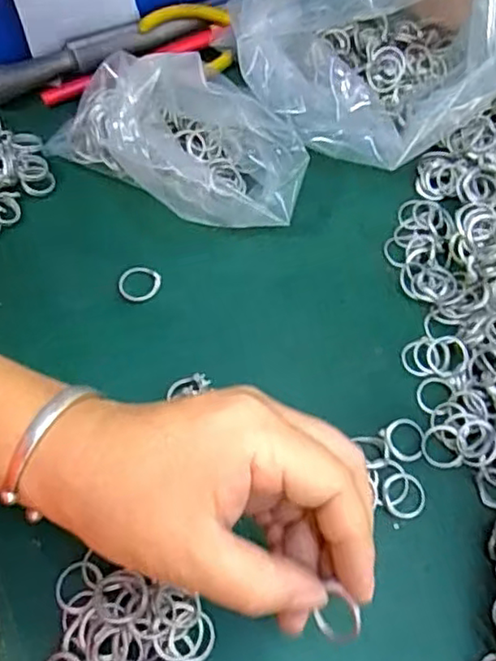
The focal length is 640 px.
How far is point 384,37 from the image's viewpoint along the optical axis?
0.409 meters

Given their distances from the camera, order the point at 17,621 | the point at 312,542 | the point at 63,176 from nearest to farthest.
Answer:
the point at 312,542 → the point at 17,621 → the point at 63,176

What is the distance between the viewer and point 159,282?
0.359 metres

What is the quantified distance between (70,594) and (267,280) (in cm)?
18.6

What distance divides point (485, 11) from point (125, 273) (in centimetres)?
24.4

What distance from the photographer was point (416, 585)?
0.954 ft

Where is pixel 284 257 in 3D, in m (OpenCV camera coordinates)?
(0.021, -0.042, 0.364)

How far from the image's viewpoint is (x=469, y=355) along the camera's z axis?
1.077ft

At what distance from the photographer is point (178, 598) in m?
0.279

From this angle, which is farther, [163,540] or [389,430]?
[389,430]

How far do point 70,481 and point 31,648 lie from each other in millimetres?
115

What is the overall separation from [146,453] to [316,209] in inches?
8.51

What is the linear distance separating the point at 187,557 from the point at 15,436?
7.3cm

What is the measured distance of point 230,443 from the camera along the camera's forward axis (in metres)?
0.208

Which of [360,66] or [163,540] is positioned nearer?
[163,540]

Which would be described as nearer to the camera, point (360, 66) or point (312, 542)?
point (312, 542)

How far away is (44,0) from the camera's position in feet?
1.292

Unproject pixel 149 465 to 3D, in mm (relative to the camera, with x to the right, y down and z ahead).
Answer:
(-32, 44, 208)

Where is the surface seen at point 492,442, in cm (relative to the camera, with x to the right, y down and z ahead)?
(12.1, 5.5, 31.0)

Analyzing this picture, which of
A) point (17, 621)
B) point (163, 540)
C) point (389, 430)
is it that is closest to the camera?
point (163, 540)

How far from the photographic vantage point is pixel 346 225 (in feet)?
1.246

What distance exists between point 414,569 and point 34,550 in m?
0.175

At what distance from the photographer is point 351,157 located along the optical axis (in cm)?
37.3
